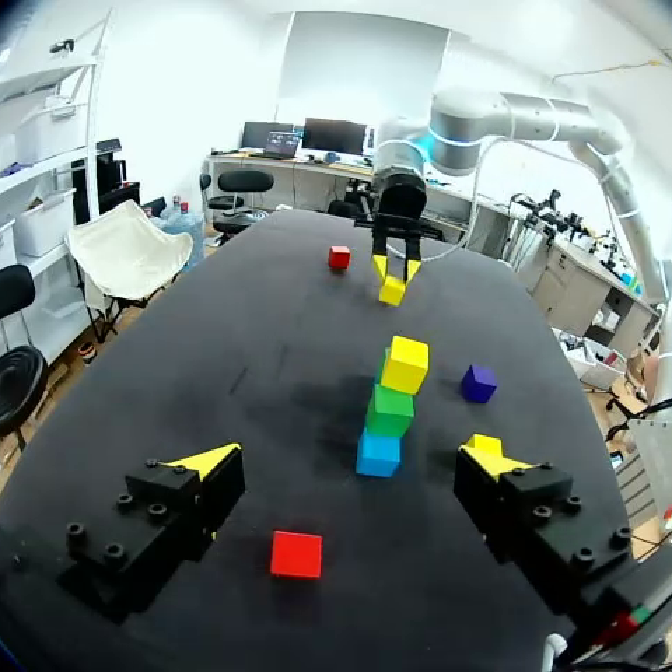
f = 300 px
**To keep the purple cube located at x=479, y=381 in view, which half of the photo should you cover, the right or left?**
left

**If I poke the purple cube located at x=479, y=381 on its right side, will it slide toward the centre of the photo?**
yes

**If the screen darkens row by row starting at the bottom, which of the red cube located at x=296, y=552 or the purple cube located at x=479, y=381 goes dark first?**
the red cube

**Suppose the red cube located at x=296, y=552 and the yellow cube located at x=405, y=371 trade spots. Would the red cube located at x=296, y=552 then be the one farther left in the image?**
no

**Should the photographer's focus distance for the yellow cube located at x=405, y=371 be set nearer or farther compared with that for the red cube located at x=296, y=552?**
farther

